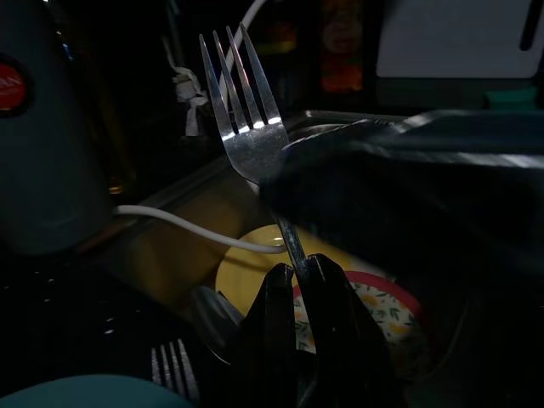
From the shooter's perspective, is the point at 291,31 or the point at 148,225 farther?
the point at 291,31

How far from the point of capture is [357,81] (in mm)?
693

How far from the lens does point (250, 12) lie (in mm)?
445

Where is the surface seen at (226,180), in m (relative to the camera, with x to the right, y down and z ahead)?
(-0.075, -0.037, 0.532)

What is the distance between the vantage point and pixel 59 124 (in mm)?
305

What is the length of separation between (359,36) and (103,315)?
640mm

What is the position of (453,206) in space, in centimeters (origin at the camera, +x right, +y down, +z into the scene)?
(3.8, 0.0, 7.3)

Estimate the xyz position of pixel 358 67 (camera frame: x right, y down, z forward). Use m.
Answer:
(0.166, -0.274, 0.682)

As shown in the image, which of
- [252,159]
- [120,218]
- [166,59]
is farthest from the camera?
[166,59]

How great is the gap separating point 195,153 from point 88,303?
29.6 cm

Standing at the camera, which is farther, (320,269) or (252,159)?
(252,159)

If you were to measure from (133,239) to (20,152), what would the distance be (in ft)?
0.499

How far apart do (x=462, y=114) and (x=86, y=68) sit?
39.6 centimetres

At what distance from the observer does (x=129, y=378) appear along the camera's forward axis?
192 mm

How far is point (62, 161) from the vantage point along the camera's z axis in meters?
0.314

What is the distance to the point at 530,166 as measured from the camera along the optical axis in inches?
2.58

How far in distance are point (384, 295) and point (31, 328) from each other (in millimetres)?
341

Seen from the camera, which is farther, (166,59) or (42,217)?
(166,59)

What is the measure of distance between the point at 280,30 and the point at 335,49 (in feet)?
0.394

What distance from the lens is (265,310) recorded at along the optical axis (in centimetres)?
8.1

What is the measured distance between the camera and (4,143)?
277mm

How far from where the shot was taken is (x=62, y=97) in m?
0.306

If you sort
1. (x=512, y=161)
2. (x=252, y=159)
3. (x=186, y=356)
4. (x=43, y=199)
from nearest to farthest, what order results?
(x=512, y=161), (x=252, y=159), (x=186, y=356), (x=43, y=199)
